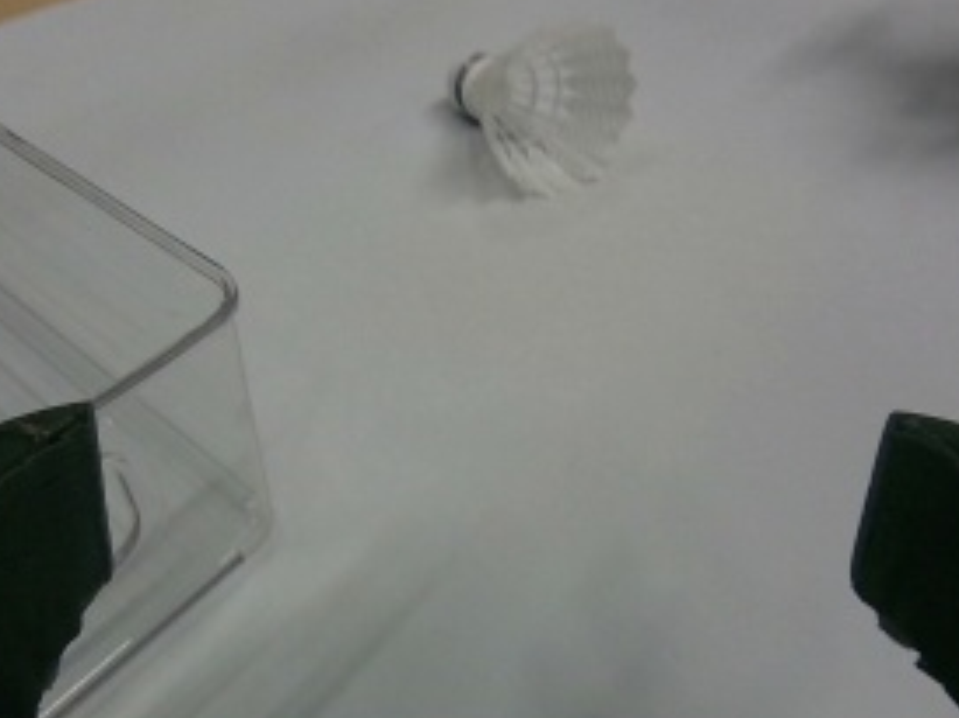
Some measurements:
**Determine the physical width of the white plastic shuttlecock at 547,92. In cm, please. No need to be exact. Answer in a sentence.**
The white plastic shuttlecock at 547,92 measures 6 cm across.

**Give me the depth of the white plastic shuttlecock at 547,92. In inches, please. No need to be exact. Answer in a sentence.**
In camera coordinates, the white plastic shuttlecock at 547,92 has a depth of 11 in.

